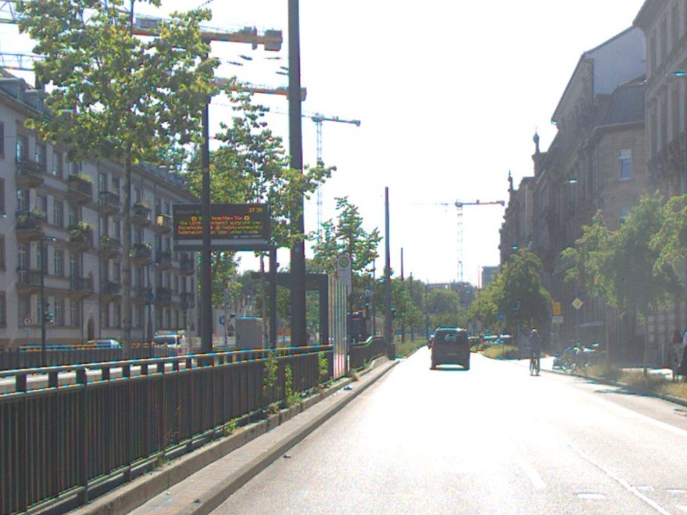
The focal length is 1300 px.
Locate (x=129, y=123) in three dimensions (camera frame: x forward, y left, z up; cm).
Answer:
(1386, 221, 131)

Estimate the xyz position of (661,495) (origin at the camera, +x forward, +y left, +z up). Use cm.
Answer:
(1267, -316, -225)

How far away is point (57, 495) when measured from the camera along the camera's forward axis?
28.5ft

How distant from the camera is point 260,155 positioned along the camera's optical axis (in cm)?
2558

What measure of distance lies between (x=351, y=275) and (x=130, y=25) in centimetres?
2944

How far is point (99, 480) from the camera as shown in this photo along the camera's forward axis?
32.1 ft

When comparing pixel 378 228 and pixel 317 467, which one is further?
pixel 378 228

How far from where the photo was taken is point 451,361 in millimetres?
58885

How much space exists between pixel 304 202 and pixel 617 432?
827 centimetres

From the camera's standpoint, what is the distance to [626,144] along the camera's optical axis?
77149 mm

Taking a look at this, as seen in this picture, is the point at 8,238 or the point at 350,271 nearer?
the point at 350,271

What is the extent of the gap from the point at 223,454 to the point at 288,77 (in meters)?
15.6

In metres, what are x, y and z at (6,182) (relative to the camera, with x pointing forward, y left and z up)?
(79.09, 19.84, 4.15)

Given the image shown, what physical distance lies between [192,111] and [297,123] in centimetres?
1509

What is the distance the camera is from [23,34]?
44.3 feet

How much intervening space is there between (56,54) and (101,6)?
0.71 meters

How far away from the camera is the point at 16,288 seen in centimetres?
8029

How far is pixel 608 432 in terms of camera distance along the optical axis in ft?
68.1

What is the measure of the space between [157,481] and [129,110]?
4327 millimetres

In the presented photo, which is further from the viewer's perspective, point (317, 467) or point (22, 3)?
point (317, 467)

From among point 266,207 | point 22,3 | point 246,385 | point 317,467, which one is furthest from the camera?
point 266,207

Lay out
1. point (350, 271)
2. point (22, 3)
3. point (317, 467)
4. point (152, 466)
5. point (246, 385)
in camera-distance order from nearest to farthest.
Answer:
point (152, 466) → point (22, 3) → point (317, 467) → point (246, 385) → point (350, 271)

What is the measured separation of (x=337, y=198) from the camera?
1819 inches
